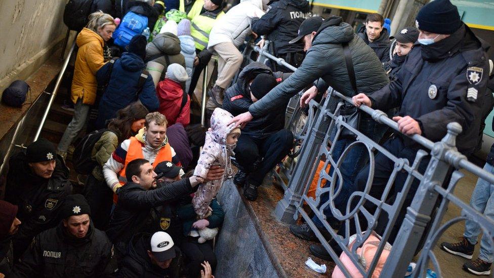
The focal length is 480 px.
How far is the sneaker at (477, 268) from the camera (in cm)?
457.4
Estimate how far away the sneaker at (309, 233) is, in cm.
418.4
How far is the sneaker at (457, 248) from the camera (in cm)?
489.8
